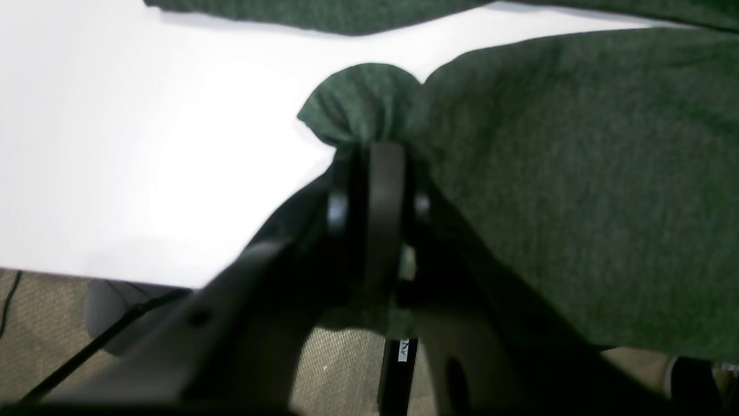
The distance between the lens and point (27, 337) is 32.4 inches.
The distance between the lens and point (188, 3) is 4.5 inches.
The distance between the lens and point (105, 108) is 4.6 inches.
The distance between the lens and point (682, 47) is 5.0 inches.
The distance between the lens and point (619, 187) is 5.2 inches.
